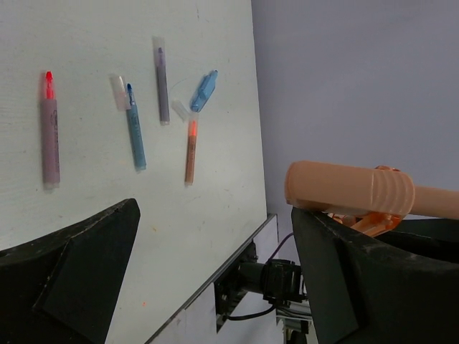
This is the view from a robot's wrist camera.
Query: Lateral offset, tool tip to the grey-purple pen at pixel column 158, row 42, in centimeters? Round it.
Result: Left by 9 cm
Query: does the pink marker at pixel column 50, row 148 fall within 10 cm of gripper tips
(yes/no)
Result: No
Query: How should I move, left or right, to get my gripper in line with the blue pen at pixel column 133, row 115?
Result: Left
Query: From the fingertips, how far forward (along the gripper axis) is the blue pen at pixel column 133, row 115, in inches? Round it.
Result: 7 in
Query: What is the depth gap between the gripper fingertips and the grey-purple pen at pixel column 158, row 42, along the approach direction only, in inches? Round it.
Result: 12 in
